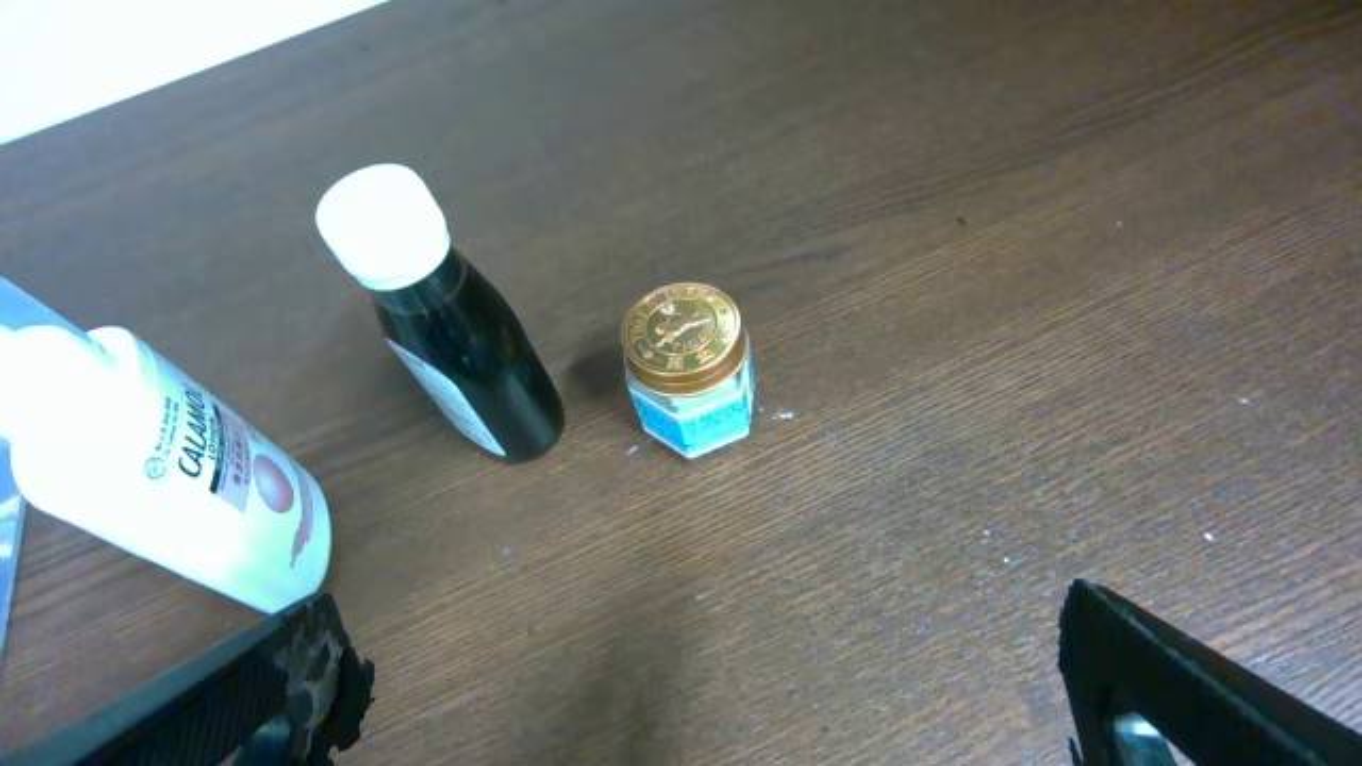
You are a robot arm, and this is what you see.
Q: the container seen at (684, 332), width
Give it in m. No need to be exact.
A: I'd say 0.04 m.
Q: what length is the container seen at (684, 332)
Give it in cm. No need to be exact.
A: It measures roughly 6 cm.
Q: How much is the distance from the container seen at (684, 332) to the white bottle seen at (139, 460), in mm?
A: They're about 149 mm apart.
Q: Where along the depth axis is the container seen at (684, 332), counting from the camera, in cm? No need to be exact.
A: 22 cm, roughly.
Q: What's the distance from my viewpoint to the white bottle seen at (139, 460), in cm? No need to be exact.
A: About 17 cm from the camera.
